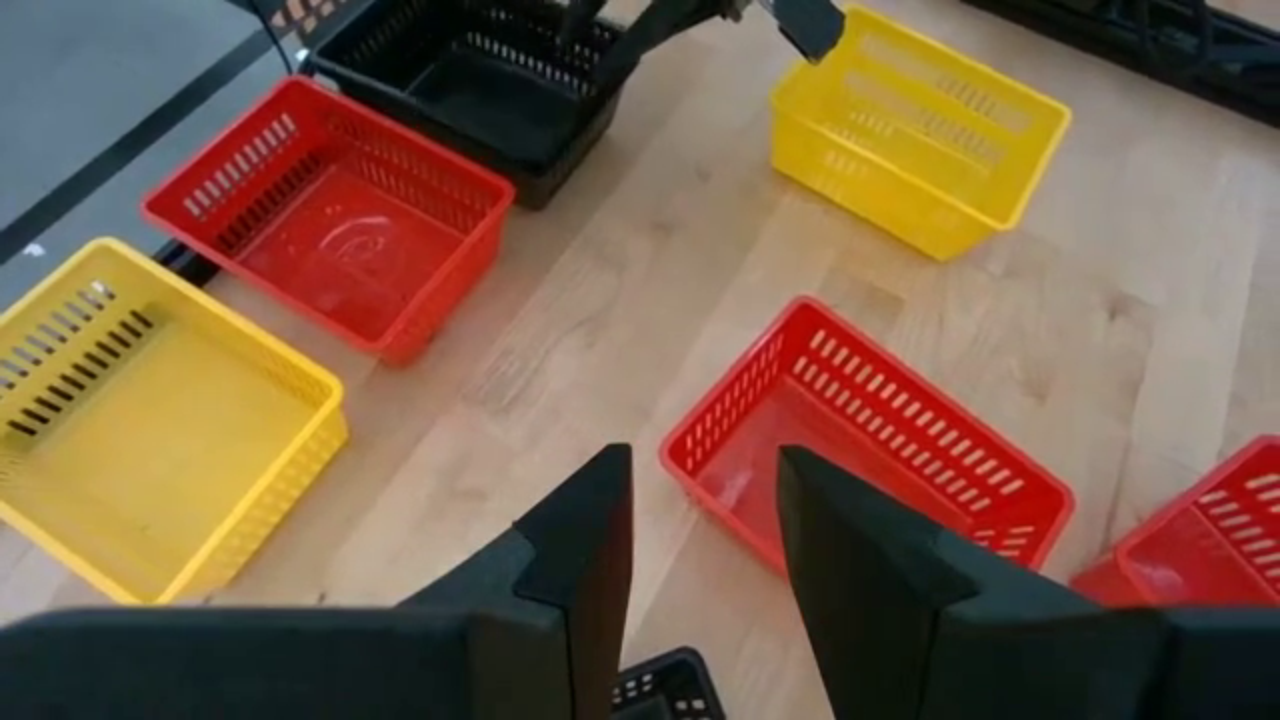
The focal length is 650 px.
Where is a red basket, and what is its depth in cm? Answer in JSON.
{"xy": [323, 201], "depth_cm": 37.7}
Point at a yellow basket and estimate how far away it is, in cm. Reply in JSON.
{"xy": [913, 133], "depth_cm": 42.8}
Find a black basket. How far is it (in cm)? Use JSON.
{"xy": [461, 67], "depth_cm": 42.5}
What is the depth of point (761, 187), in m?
0.409
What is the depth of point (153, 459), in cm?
30.9
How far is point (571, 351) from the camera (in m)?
0.354
